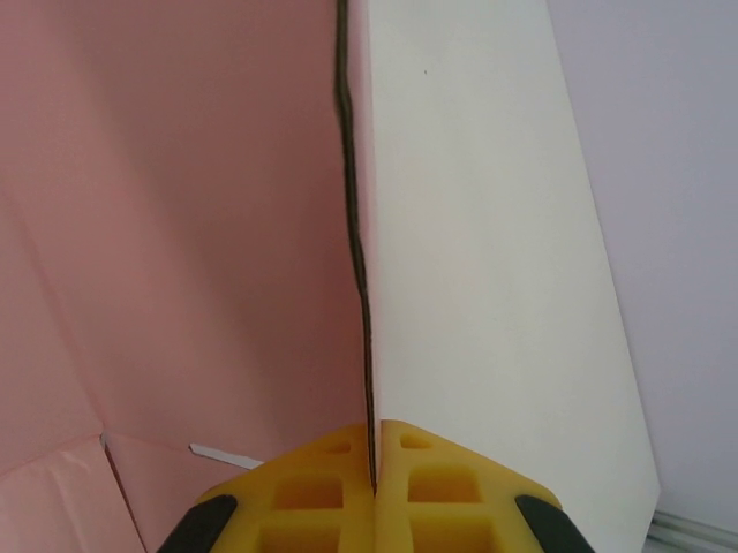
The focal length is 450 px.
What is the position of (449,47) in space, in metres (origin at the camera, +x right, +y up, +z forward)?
(0.054, 0.158, 0.309)

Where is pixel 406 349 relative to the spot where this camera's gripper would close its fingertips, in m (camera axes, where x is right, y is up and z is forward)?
(0.019, -0.007, 0.169)

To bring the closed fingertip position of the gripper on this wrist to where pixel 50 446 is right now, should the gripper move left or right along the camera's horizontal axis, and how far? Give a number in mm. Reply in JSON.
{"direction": "left", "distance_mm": 110}

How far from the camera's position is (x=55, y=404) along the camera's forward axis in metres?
0.15

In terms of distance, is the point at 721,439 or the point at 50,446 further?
the point at 721,439

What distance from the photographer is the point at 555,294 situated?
1.295 ft

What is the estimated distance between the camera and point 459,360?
0.30 meters

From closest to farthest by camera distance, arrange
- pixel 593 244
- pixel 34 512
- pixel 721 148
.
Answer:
pixel 34 512 < pixel 721 148 < pixel 593 244

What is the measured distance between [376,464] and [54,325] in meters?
0.14

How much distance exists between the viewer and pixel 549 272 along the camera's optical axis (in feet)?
1.28

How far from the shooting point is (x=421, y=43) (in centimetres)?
28.8

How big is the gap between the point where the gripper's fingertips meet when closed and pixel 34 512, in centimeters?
12.8

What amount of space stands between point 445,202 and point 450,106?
0.221ft

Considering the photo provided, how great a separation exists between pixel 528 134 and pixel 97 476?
1.218 ft

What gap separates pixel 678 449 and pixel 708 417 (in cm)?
6.3

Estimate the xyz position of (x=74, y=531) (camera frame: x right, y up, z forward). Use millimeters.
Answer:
(-100, -86, 151)

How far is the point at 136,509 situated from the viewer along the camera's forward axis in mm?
166

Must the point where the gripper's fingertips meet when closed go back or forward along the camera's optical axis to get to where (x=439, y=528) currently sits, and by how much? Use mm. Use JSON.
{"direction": "back", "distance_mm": 35}

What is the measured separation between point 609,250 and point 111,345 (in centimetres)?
46.9

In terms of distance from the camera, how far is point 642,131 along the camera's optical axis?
16.13 inches

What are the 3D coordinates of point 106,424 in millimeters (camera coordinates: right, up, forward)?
(-100, -56, 168)

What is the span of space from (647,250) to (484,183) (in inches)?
9.15

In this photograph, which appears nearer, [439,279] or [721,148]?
[439,279]

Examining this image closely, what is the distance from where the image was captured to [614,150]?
43.2 centimetres

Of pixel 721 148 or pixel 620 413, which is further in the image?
pixel 620 413

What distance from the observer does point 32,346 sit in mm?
152

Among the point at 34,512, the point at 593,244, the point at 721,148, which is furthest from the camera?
the point at 593,244
